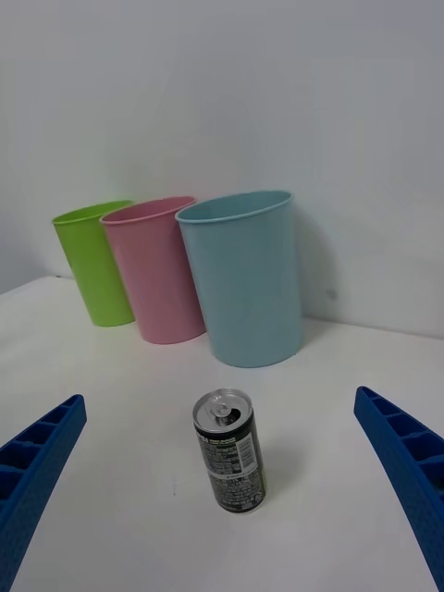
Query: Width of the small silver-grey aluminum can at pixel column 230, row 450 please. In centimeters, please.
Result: About 5 cm
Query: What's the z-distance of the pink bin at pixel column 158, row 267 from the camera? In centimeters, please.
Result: About 57 cm
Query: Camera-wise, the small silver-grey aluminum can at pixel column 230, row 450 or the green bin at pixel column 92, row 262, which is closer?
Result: The small silver-grey aluminum can
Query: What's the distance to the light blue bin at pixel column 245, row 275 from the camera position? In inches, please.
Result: About 18 in
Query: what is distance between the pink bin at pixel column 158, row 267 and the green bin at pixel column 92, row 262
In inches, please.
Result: About 7 in
